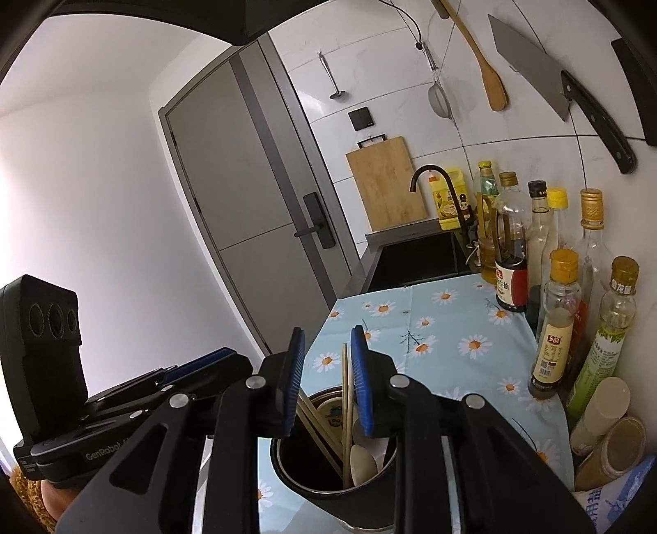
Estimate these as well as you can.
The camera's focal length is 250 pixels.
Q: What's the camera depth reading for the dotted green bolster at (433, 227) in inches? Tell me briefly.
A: I can't spot any dotted green bolster.
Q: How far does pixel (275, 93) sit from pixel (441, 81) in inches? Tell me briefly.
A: From pixel (441, 81) to pixel (275, 93) it is 29.6 in.
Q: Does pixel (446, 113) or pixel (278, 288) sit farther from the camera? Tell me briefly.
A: Of pixel (446, 113) and pixel (278, 288), the more remote from the camera is pixel (278, 288).
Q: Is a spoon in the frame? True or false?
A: True
